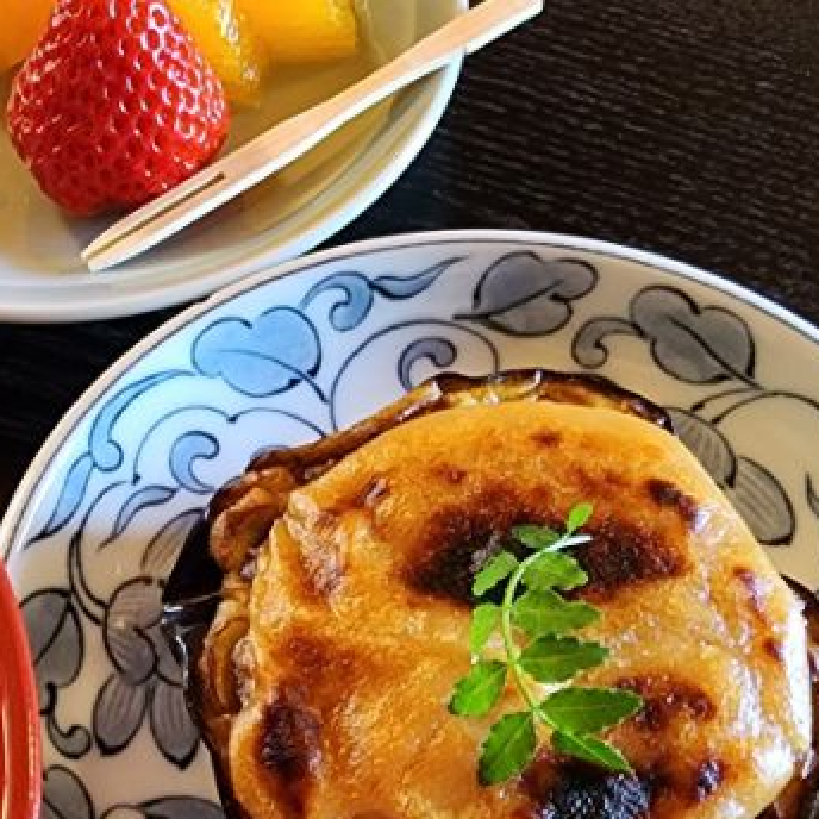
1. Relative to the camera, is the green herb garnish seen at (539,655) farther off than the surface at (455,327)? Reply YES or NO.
NO.
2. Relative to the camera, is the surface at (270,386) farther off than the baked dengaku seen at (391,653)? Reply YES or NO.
YES.
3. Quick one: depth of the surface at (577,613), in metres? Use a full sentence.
Measured from the camera, the surface at (577,613) is 0.303 m away.
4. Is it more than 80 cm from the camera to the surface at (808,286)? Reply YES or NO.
NO.
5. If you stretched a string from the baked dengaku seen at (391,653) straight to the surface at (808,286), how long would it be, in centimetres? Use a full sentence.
Measured in 3D, the distance from the baked dengaku seen at (391,653) to the surface at (808,286) is 11.2 cm.
